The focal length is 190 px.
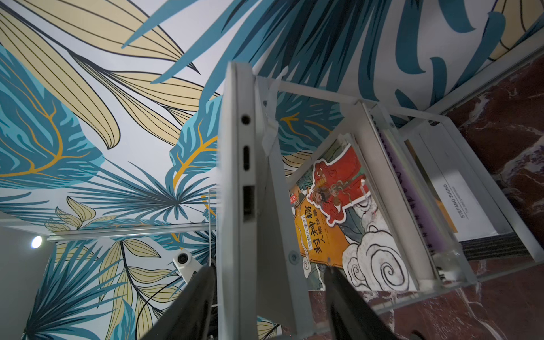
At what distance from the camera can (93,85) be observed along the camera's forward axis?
0.266 m

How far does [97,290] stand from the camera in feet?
2.519

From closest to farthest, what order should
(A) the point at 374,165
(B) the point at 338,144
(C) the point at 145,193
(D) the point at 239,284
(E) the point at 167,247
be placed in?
(D) the point at 239,284 → (A) the point at 374,165 → (B) the point at 338,144 → (C) the point at 145,193 → (E) the point at 167,247

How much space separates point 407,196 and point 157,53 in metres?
0.327

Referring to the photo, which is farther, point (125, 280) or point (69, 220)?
point (125, 280)

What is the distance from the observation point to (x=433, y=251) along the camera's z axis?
0.582 feet

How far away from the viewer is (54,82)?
0.843ft

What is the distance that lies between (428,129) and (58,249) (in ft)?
4.179

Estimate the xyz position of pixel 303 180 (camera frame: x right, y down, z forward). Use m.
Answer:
(0.065, 0.022, 0.344)

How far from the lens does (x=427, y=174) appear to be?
1.008 ft

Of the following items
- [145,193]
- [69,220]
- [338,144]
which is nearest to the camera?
[338,144]

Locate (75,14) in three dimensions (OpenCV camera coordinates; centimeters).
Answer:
(-19.7, -14.6, 19.5)

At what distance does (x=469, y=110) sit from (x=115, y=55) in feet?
1.688

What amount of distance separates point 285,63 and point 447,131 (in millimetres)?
276

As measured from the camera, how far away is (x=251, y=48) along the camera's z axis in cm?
24.4

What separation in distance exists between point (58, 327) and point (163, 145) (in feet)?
2.776

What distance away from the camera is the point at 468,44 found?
0.268m

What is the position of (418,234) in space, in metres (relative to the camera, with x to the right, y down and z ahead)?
(0.140, 0.058, 0.177)

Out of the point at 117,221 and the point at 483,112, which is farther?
the point at 117,221

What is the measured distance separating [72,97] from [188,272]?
14.74 inches

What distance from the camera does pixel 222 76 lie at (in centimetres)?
27.5

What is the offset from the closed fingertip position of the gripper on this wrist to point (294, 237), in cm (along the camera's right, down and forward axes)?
(1.8, -0.5, 3.6)

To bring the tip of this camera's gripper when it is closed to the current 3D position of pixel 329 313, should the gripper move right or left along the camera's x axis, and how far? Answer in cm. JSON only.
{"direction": "right", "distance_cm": 2.8}

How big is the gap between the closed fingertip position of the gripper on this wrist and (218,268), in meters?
0.076

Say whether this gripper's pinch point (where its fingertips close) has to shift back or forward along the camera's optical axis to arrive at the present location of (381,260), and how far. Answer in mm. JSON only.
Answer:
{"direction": "forward", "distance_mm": 110}

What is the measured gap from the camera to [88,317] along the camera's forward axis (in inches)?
28.65

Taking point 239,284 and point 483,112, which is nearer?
point 239,284
